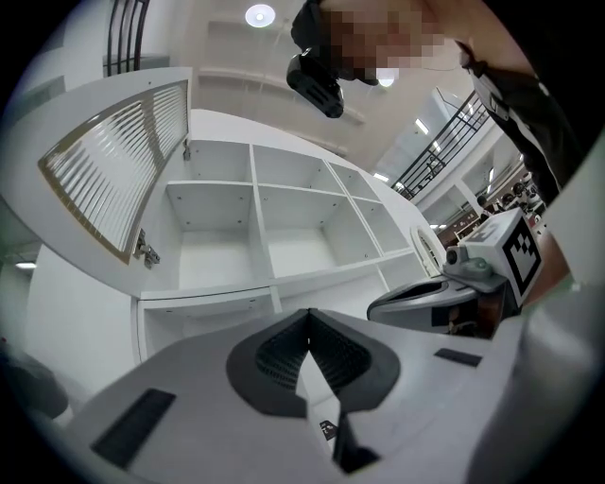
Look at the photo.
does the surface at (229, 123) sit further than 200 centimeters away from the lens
No
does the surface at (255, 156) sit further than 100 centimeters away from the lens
No
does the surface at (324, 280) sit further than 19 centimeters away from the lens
Yes
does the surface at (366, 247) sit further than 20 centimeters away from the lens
Yes
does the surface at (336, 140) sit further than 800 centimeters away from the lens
No
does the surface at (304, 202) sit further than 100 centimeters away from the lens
No
